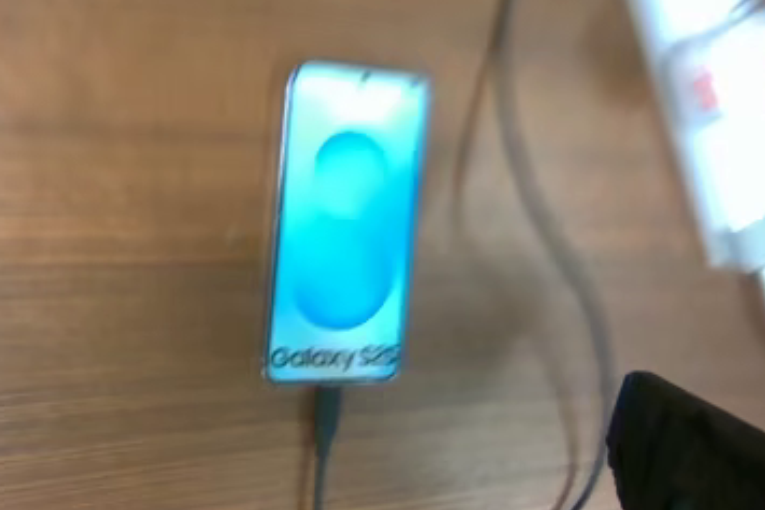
From the camera's view, to catch the phone near (354,106) before it topples sideways into the white adapter near (733,61), put the support on its right or left side?
Answer: right
From the camera, which is not to the right of the other, the white adapter near (733,61) or the phone near (354,106)?
Answer: the phone
